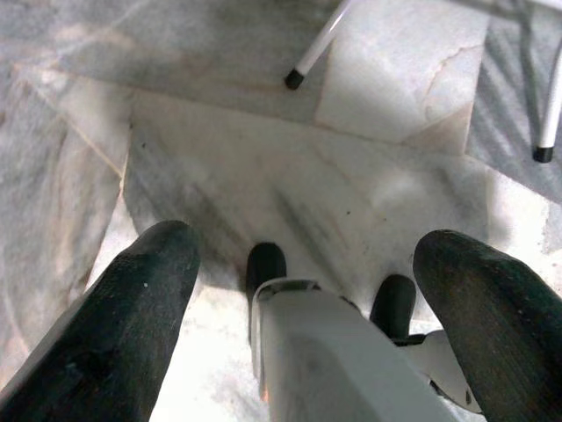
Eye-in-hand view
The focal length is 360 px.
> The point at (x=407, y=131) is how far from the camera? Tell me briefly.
Somewhere near 0.658 meters.
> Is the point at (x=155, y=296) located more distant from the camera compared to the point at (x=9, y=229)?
No.
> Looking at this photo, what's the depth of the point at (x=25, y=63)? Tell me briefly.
It's about 0.597 meters away.
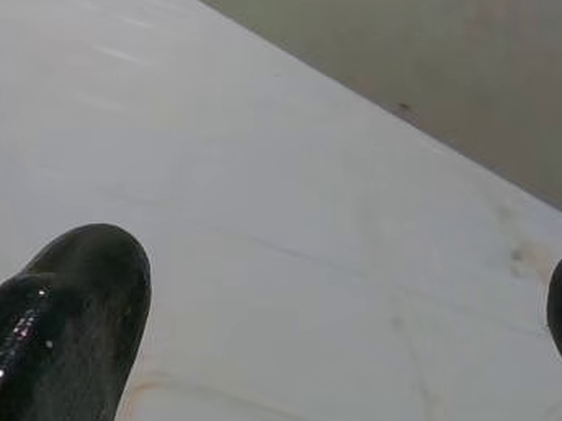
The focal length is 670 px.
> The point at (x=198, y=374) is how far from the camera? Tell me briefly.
Somewhere near 0.251 meters.
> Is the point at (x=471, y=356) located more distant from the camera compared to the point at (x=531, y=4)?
No.
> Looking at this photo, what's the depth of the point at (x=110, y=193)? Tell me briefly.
It's about 0.351 meters away.
